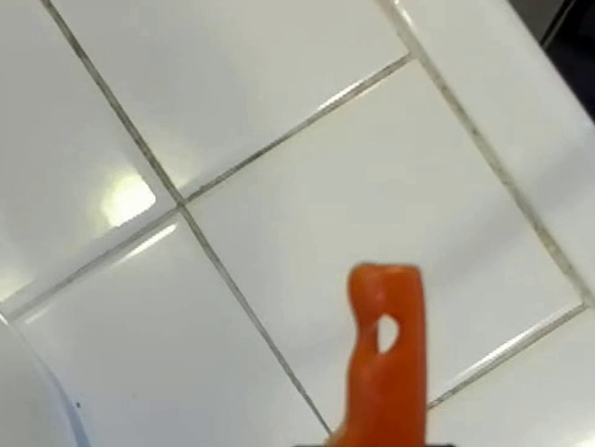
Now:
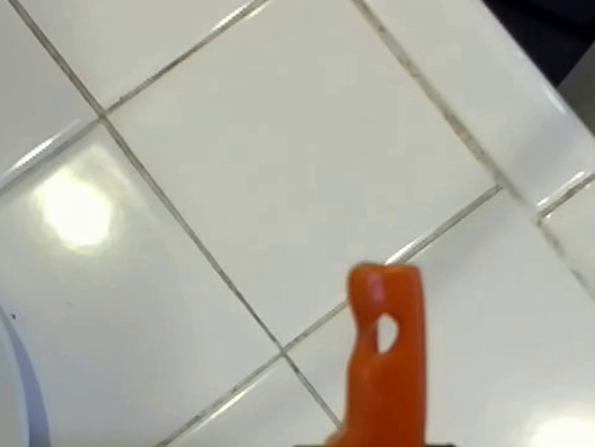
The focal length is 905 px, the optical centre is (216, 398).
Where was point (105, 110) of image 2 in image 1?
[184, 199]
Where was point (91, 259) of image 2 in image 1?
[159, 350]
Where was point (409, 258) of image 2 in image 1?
[488, 367]
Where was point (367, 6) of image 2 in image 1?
[459, 106]
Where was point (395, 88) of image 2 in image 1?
[482, 193]
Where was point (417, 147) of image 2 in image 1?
[501, 256]
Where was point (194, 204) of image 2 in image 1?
[267, 300]
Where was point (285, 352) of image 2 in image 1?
out of view
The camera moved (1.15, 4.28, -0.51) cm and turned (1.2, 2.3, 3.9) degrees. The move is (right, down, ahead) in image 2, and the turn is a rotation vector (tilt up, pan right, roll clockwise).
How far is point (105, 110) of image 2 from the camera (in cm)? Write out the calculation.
In image 1: (184, 199)
Lens distortion: small
Without the rotation = (184, 199) rotated by (-1.2, -2.3, -3.9) degrees = (135, 222)
Disparity in y = 222 - 110 = 112 px
Pixels from centre = 222 - 398 = -176 px
Depth = (focal length · move down - pixels from centre · move ahead) / disparity = (905 · 4.28 - (-176) · (-0.51)) / 112 = (3873.4 - 89.76) / 112 = 3783.64 / 112 = 33.8 cm
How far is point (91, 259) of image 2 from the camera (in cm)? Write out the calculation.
In image 1: (159, 350)
Lens distortion: small
Without the rotation = (159, 350) rotated by (-1.2, -2.3, -3.9) degrees = (120, 374)
Disparity in y = 374 - 259 = 115 px
Pixels from centre = 374 - 398 = -24 px
Depth = (focal length · move down - pixels from centre · move ahead) / disparity = (905 · 4.28 - (-24) · (-0.51)) / 115 = (3873.4 - 12.24) / 115 = 3861.16 / 115 = 33.6 cm
